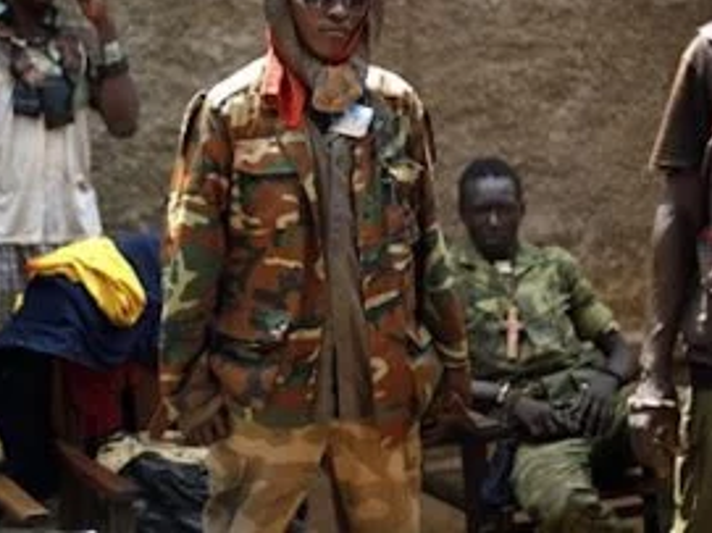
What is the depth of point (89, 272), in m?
4.820
